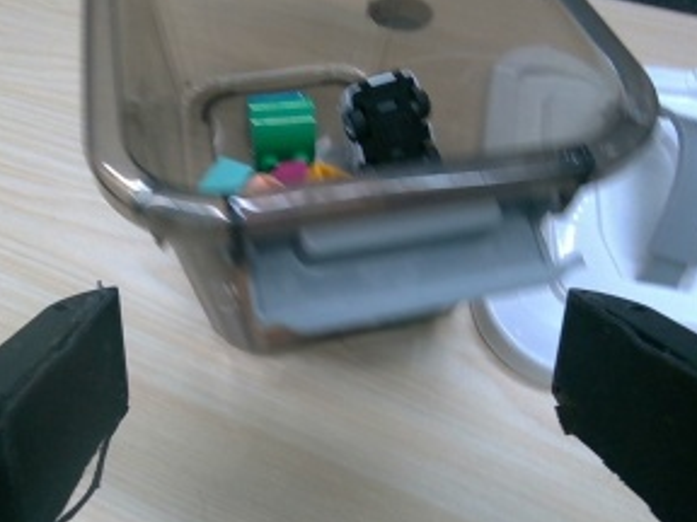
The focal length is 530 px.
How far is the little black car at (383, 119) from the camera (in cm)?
28.1
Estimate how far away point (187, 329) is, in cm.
25.3
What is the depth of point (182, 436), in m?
0.23
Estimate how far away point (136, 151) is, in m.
0.14
